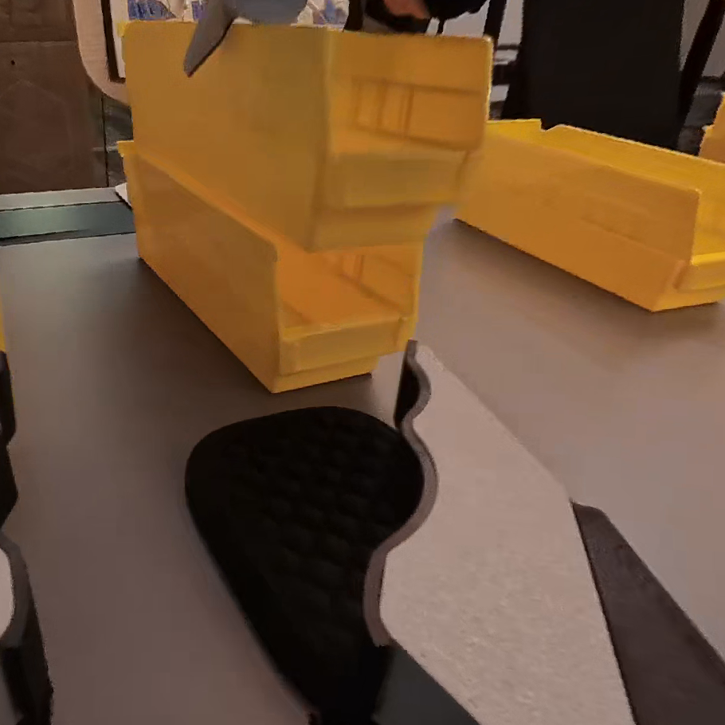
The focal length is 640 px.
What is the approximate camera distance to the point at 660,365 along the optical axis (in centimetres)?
52.7

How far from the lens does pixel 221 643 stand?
0.242 metres

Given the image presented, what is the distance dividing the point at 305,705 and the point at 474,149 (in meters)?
0.285

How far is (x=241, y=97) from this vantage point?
0.361 meters

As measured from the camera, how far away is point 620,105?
1.435m

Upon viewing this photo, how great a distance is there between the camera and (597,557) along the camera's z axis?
3.47 inches

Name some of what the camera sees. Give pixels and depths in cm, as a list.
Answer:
- bin [272,134]: 34.5 cm
- grey table [89,507]: 29.2 cm

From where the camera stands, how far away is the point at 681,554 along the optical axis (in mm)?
346

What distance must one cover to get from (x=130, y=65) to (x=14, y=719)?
0.520 meters

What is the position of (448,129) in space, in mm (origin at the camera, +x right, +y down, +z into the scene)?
(40, -124, 376)

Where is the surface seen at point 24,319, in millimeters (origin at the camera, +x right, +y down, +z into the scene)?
(-258, -33, 448)

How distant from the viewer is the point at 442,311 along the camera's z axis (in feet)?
1.849

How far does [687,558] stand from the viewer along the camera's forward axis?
34.3 cm
